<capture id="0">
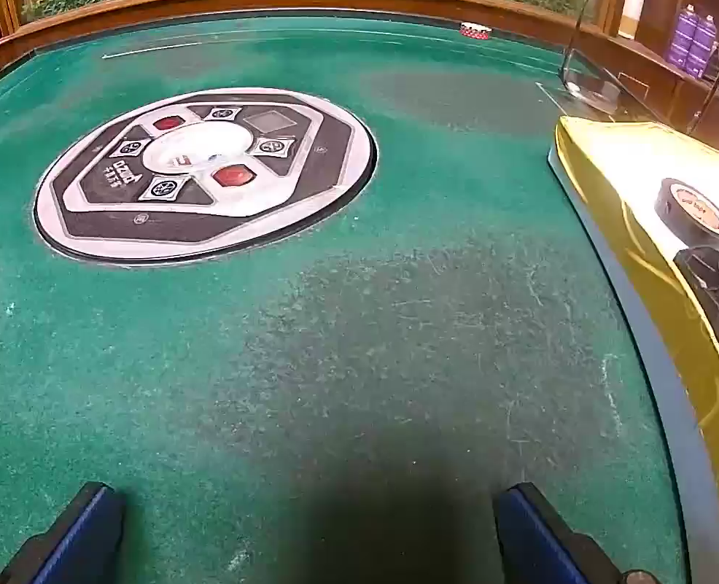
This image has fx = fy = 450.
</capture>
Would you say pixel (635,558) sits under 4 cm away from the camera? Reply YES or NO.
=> NO
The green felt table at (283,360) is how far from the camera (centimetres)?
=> around 13.8 cm
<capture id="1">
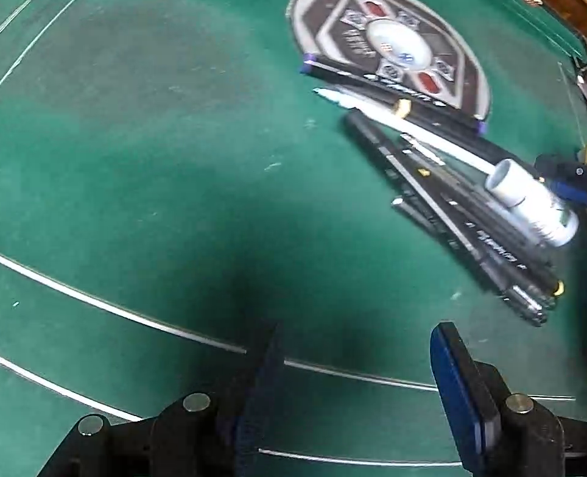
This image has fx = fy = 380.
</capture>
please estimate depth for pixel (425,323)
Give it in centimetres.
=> around 20.0 cm
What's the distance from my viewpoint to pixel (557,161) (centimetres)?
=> around 21.0 cm
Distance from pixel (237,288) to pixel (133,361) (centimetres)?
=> around 6.2 cm
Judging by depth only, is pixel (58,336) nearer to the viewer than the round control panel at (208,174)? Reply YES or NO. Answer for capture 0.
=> YES
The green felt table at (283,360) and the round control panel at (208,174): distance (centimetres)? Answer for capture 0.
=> around 12.0 cm
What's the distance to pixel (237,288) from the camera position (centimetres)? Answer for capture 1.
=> around 17.9 cm
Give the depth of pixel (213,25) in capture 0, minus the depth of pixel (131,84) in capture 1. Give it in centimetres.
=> 28.1 cm
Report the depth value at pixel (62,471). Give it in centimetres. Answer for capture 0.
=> around 10.2 cm
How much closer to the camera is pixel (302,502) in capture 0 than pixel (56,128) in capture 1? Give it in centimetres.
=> 6.9 cm
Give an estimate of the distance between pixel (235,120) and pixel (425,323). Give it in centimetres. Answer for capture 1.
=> around 16.0 cm
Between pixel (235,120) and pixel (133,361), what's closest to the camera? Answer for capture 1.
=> pixel (133,361)
